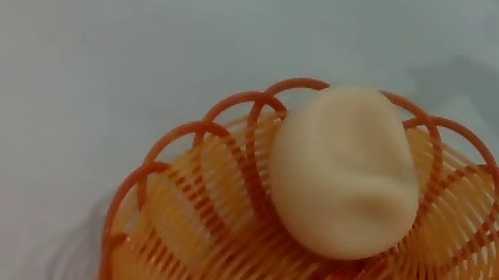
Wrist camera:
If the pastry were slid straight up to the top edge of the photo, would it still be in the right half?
yes
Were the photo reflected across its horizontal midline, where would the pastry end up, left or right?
right
